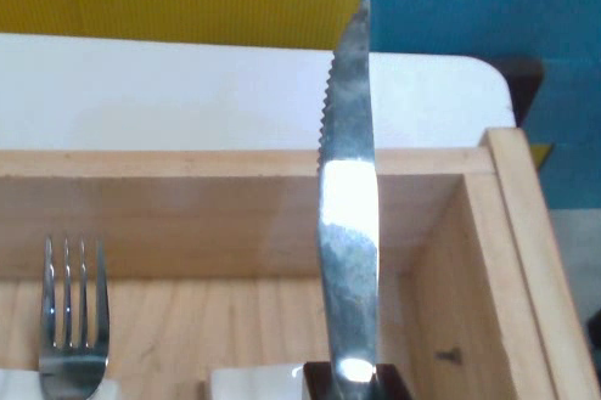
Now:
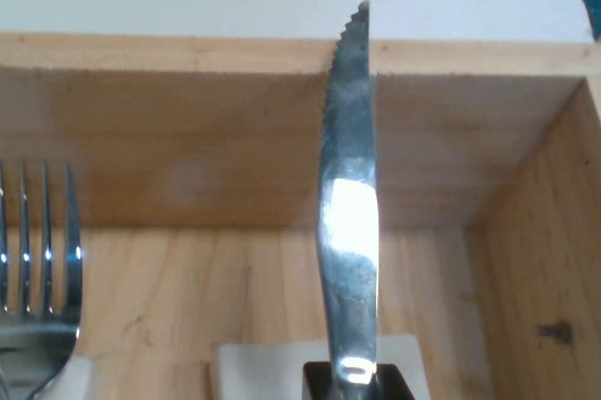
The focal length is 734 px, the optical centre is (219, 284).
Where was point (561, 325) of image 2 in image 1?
[454, 351]
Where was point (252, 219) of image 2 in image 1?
[235, 271]
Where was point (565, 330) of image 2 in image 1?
[456, 355]
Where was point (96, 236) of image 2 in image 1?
[117, 287]
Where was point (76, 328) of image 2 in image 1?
[105, 359]
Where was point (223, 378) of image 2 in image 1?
[213, 393]
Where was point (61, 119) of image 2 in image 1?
[93, 208]
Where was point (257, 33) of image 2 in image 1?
[240, 116]
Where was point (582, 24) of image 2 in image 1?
[503, 101]
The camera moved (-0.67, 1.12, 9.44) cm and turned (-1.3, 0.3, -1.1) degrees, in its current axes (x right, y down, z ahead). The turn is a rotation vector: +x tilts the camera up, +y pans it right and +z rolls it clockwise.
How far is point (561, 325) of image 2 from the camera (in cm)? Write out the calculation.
Match in image 1: (454, 351)
Lens distortion: small
With the camera's turn undone = (454, 351) rotated by (1.3, -0.3, 1.1) degrees = (448, 339)
Parallax in x = 448 - 561 = -113 px
Pixels from centre = 448 - 219 = 229 px
Depth = (focal length × move right - pixels from centre × move ahead) / parallax = (734 × (-0.67) - 229 × 9.44) / (-113) = (-491.78 - 2161.76) / (-113) = -2653.54 / (-113) = 23.5 cm
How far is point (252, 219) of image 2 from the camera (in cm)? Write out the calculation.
Match in image 1: (235, 271)
Lens distortion: small
With the camera's turn undone = (235, 271) rotated by (1.3, -0.3, 1.1) degrees = (232, 255)
Parallax in y = 255 - 219 = 36 px
Pixels from centre = 255 - 284 = -29 px
Depth = (focal length × move down - pixels from centre × move ahead) / parallax = (734 × 1.12 - (-29) × 9.44) / 36 = (822.08 - (-273.76)) / 36 = 1095.84 / 36 = 30.4 cm
